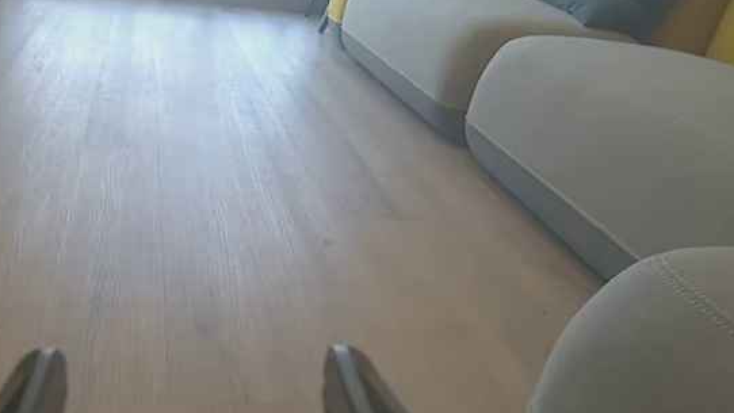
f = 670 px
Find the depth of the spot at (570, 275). 1397 mm
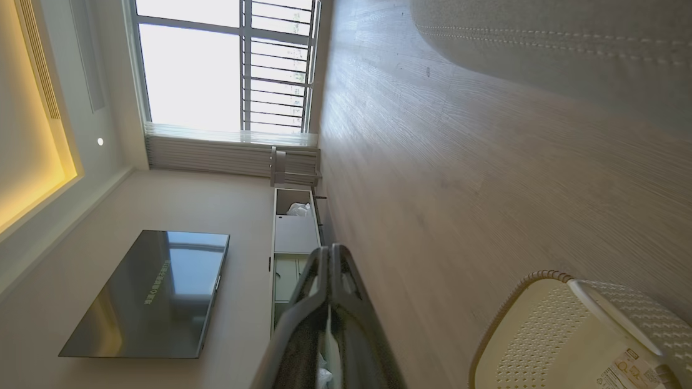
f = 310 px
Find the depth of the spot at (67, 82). 2688 mm
